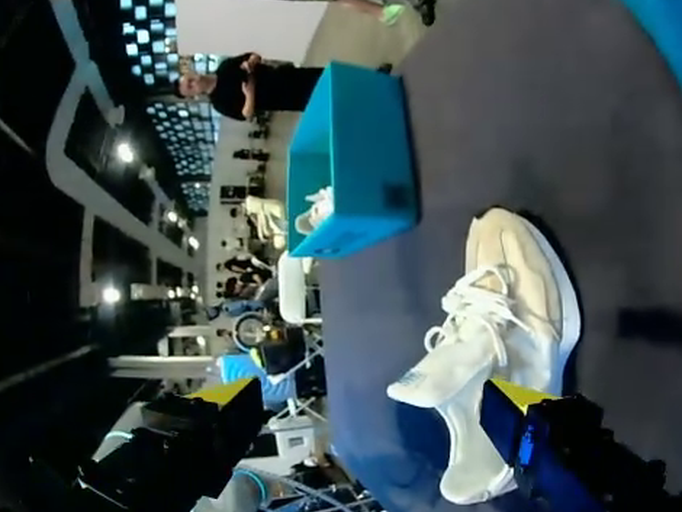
Measure the spot at pixel (137, 298) to the spot at pixel (360, 453), straight line. Report lengths in meters. Format: JSON
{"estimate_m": 7.592}
Depth order question: does the spot at pixel (478, 274) come after the spot at pixel (325, 144) going away from the camera? Format: JSON
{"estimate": false}
Distance of the spot at pixel (137, 298) from the lens (meters)? Format: JSON
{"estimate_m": 6.288}
Is the spot at pixel (360, 453) more than 0.3 metres from where the picture was taken? Format: JSON
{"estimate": true}
Which one is farther, camera-wise: the spot at pixel (199, 354) or the spot at pixel (481, 144)? Format: JSON
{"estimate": "spot at pixel (199, 354)"}
Distance of the spot at pixel (145, 95) from the lens (meters)? Format: JSON
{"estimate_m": 5.563}
Estimate the distance that separates the spot at pixel (199, 354) and the spot at pixel (478, 274). Report lengths in meters. Format: JSON
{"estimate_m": 7.575}
